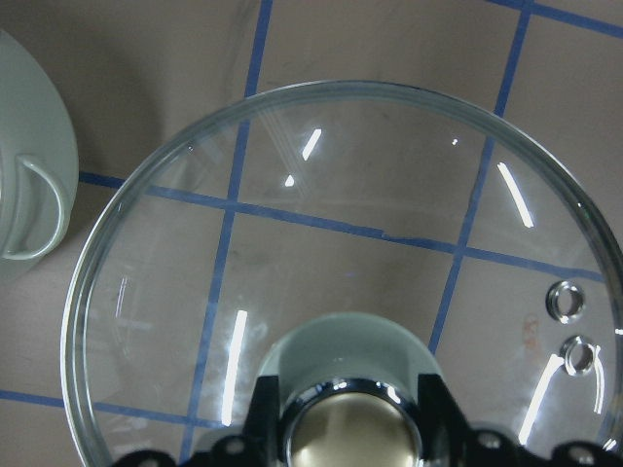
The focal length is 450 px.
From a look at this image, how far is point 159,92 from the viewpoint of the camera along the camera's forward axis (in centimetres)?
40.9

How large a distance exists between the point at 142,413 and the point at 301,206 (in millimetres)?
244

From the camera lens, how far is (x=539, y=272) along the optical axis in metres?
0.420

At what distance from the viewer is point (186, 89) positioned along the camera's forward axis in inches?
16.15

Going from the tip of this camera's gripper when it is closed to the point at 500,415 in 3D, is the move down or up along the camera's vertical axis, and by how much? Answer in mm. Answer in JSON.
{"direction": "down", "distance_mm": 111}

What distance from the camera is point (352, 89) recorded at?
0.190 m

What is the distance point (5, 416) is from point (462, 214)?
0.510 meters

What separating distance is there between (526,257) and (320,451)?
356 millimetres

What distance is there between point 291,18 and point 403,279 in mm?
274

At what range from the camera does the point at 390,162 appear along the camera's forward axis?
0.390 metres

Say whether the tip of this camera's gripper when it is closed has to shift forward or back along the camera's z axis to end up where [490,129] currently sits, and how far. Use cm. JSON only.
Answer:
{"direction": "forward", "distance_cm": 3.3}

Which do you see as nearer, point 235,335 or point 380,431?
point 380,431

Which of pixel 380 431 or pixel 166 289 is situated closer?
pixel 380 431

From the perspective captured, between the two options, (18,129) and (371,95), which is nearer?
(371,95)

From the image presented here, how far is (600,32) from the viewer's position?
427mm

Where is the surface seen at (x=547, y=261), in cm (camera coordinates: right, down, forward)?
(21.0, 2.8, 40.9)

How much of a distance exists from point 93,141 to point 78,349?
0.909ft

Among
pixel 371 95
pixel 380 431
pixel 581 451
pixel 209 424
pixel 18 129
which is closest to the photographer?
pixel 581 451

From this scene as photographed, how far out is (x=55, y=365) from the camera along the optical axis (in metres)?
0.456

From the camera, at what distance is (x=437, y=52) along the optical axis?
0.420 metres

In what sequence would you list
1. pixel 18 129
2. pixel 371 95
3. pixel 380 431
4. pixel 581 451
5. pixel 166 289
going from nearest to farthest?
pixel 581 451
pixel 380 431
pixel 371 95
pixel 18 129
pixel 166 289

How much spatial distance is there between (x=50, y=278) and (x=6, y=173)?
179mm

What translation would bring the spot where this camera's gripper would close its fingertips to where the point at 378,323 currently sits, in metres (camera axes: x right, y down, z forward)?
(0.011, -0.027, 0.000)

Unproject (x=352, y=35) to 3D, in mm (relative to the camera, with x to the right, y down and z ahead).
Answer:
(32, -179, 412)

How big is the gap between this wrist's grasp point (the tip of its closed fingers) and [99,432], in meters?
0.118

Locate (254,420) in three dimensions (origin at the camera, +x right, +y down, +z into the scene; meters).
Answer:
(-0.017, 0.053, 0.125)

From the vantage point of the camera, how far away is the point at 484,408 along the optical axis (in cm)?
42.1
